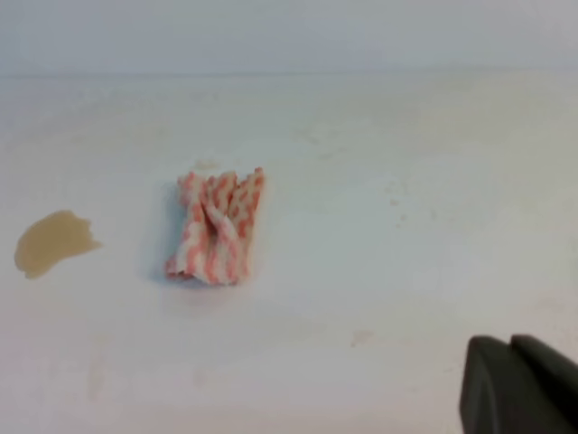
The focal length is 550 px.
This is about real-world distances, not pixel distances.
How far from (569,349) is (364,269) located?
0.412 ft

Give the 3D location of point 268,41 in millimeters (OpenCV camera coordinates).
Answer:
(-11, -204, 586)

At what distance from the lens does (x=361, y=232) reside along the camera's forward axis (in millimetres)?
393

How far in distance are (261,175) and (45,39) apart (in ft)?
1.184

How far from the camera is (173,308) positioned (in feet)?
1.151

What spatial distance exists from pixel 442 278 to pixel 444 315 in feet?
0.098

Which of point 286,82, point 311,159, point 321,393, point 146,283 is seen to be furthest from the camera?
point 286,82

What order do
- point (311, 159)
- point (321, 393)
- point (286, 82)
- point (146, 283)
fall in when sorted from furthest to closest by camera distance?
1. point (286, 82)
2. point (311, 159)
3. point (146, 283)
4. point (321, 393)

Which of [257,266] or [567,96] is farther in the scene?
[567,96]

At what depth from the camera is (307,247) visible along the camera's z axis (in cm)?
38.4

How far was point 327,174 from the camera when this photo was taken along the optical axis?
45.0 centimetres

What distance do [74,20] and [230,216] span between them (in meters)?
0.363

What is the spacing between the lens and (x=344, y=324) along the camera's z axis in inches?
13.06

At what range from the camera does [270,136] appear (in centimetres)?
50.3

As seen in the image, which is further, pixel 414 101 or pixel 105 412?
pixel 414 101

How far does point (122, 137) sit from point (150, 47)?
149 millimetres

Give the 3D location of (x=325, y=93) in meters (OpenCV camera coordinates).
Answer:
(0.047, -0.141, 0.556)

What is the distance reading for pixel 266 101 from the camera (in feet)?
1.825

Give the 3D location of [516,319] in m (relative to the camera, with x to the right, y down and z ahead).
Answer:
(0.139, 0.051, 0.326)

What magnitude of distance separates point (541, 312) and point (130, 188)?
1.041 ft

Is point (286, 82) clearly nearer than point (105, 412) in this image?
No

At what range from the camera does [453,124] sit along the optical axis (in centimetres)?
49.2

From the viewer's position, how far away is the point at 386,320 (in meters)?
0.332
